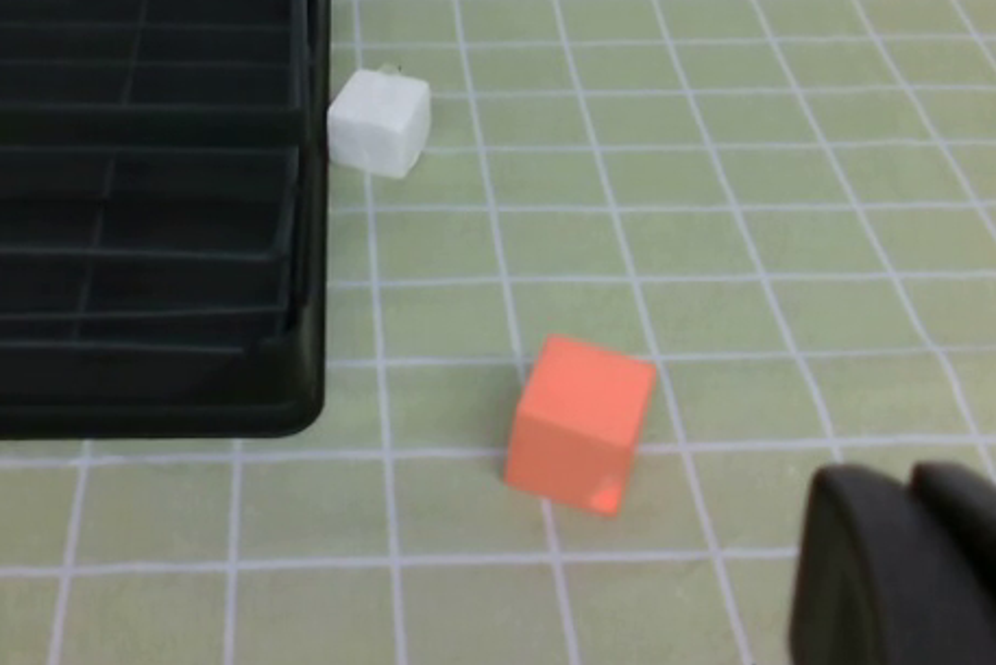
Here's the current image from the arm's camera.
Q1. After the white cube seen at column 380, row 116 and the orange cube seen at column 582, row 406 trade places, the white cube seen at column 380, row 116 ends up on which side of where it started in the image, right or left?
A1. right

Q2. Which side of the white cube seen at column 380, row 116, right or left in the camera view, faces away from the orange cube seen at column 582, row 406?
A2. left

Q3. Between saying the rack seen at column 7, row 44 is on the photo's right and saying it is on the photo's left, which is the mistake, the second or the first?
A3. the first

